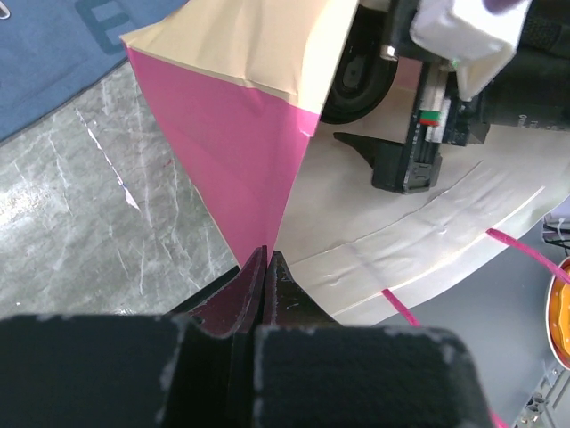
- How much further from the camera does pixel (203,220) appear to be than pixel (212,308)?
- 28.6 centimeters.
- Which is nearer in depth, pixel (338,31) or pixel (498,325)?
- Pixel (338,31).
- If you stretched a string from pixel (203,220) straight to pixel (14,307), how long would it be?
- 17.9 centimeters.
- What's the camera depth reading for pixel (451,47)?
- 9.2 centimeters.
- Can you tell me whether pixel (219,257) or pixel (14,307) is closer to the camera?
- Pixel (14,307).
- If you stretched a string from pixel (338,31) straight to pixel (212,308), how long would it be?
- 9.0 centimeters.
